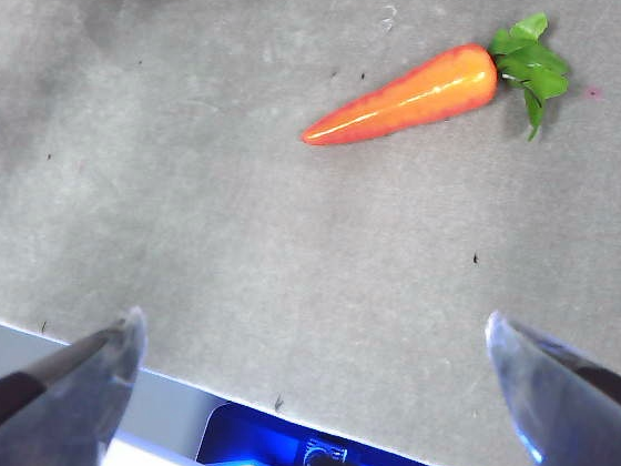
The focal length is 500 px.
Prompt: Report the depth value at the orange carrot located at [406, 97]. Answer in meters.
Response: 0.336 meters

Prompt: Is the distance from the camera to the surface at [539, 2] greater than the distance to the surface at [1, 88]? Answer yes or no.
Response: no

Prompt: Distance from camera to the surface at [46, 2] minus distance to the surface at [353, 276]: what is it in meters?
Response: 0.191 meters

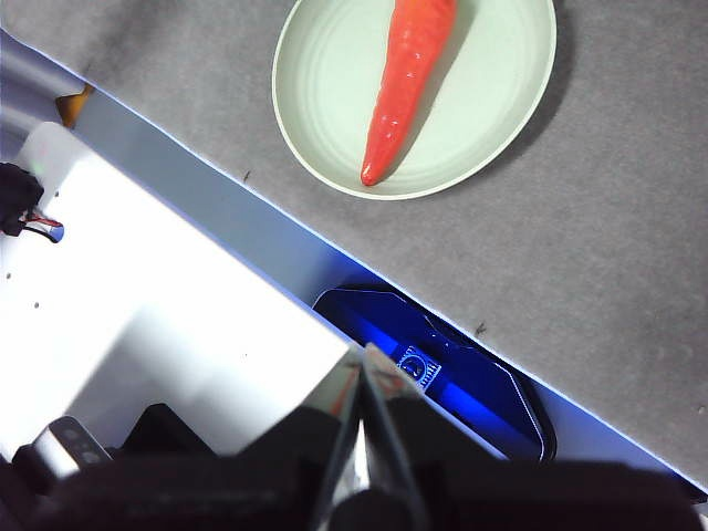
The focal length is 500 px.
Prompt: Report the depth value at the carrot located at [405, 83]. Answer in meters.
Response: 0.339 meters

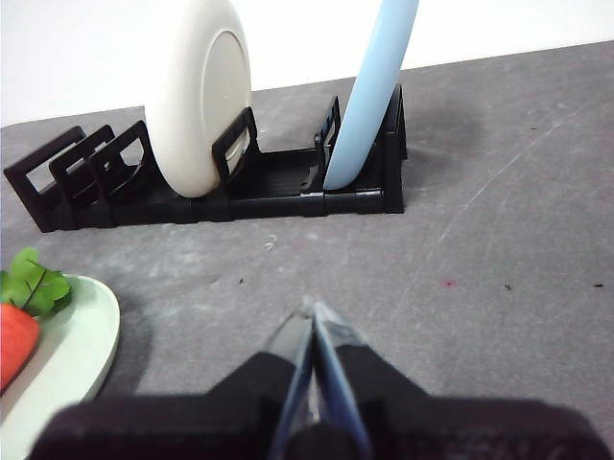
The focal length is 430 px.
Prompt: Report the depth value at the cream plate located at [206, 95]. Answer in meters.
Response: 0.355 meters

